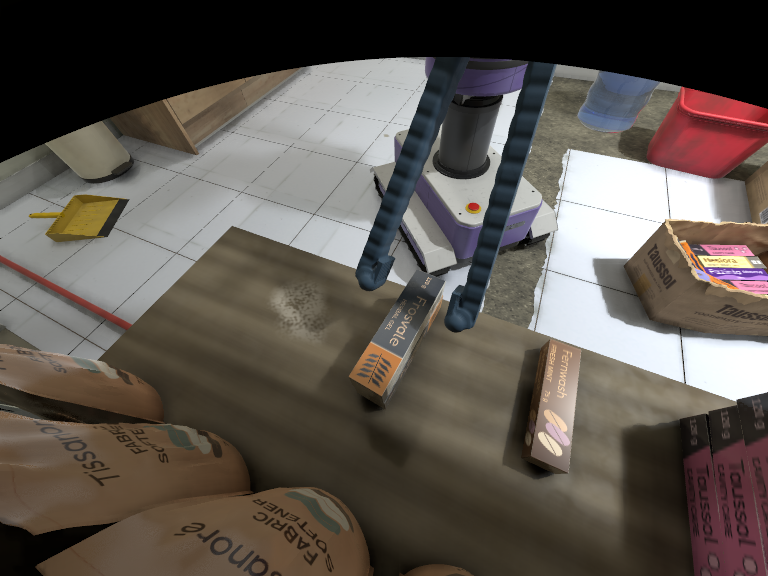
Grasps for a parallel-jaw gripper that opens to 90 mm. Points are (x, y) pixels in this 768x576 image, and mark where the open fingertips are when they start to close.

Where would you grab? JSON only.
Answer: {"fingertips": [[519, 379], [580, 427]]}

